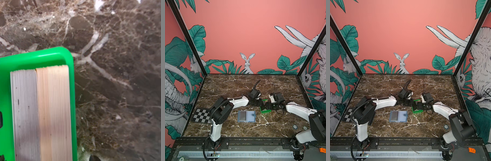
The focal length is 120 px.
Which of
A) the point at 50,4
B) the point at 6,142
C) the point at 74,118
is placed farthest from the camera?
the point at 50,4

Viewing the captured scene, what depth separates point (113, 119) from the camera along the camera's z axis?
122 mm

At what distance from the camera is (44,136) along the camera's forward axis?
0.082m

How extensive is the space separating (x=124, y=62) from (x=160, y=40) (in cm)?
2.9

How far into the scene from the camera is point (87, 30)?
5.04 inches

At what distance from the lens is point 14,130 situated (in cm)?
8.5

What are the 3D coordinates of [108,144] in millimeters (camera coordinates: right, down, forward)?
(25, 57, 121)

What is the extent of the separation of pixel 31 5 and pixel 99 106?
12.7cm

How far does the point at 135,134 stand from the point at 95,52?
77 mm

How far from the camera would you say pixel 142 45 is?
0.404 ft

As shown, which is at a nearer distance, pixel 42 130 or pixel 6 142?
pixel 42 130

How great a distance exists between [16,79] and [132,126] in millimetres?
107

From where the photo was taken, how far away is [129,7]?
0.412ft

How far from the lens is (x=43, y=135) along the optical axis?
83mm

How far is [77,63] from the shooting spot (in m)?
0.127

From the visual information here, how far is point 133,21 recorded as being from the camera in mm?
125

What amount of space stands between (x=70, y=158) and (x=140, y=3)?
0.425 ft

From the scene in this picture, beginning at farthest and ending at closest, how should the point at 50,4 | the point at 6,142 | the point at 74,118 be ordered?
1. the point at 50,4
2. the point at 6,142
3. the point at 74,118

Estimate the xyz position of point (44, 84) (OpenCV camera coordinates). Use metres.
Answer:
(-0.027, 0.003, 0.085)

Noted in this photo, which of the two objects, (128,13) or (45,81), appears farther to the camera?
(128,13)

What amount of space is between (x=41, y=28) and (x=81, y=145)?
125 millimetres

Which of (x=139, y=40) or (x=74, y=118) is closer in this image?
(x=74, y=118)

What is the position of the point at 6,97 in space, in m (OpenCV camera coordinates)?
(-0.080, 0.017, 0.114)
